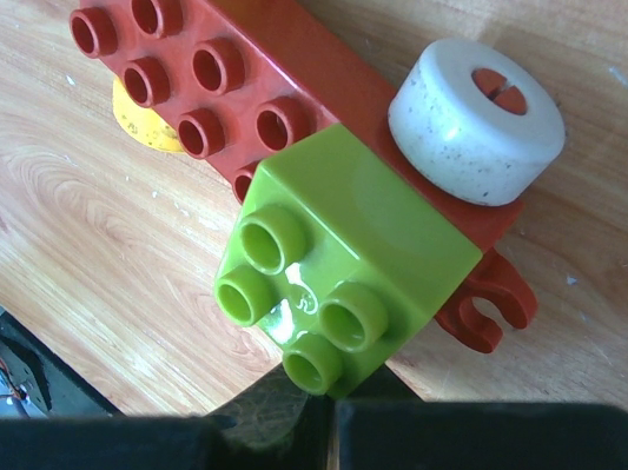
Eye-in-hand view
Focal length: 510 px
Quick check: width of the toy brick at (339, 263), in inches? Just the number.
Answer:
1.2
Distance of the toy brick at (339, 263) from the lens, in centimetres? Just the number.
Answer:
6.9
